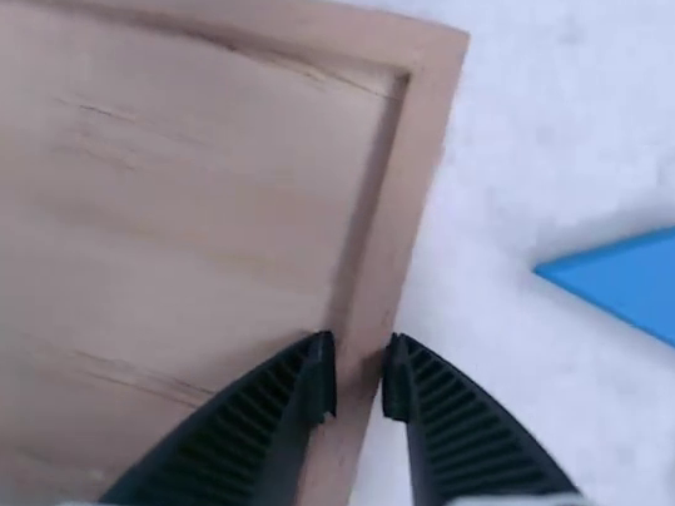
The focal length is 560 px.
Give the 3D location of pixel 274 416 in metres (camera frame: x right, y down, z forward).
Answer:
(-0.011, 0.029, 0.100)

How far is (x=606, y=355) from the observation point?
115mm

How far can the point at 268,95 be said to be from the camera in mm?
120

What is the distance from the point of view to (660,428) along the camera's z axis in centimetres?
11.5

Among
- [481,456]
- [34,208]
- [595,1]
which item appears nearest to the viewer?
[481,456]

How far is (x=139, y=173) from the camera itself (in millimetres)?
127

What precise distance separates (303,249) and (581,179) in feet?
0.196

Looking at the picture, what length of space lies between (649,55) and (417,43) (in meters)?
0.046

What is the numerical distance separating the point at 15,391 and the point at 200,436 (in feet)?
0.223

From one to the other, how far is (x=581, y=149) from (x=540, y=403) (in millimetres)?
54

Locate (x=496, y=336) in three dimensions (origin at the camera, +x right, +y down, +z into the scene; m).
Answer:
(0.034, 0.018, 0.118)

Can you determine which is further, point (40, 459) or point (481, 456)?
point (40, 459)

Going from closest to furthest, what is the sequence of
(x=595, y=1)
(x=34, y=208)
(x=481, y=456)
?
(x=481, y=456), (x=595, y=1), (x=34, y=208)

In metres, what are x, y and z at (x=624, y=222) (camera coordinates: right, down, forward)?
(0.059, -0.006, 0.113)

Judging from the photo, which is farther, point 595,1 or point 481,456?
point 595,1

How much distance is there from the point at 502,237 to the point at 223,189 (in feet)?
0.198

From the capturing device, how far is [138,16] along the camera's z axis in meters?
0.122

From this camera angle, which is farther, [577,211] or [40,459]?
[40,459]

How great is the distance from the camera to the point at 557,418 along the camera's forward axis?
118mm

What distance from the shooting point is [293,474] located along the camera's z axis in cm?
10.7

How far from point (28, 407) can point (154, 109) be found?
2.99 inches

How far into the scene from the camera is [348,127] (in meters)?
0.118

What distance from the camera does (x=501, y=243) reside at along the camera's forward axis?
117 millimetres
